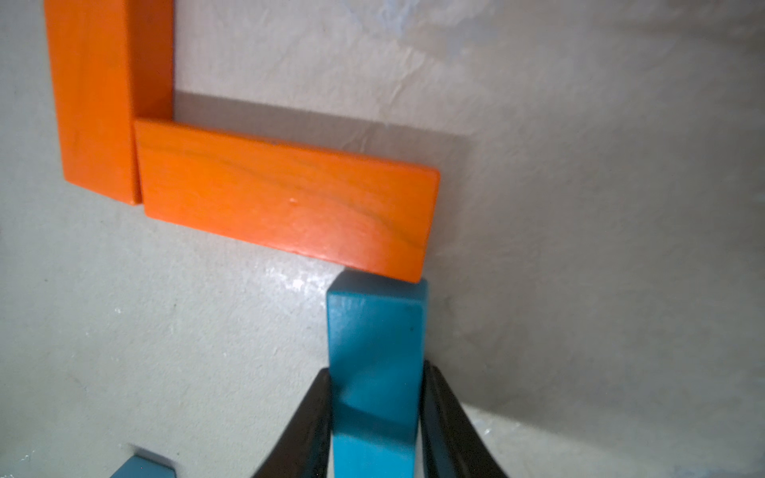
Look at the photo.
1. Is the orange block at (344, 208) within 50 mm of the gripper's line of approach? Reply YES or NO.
NO
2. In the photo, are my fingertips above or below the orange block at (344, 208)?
below
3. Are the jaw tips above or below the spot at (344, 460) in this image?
above
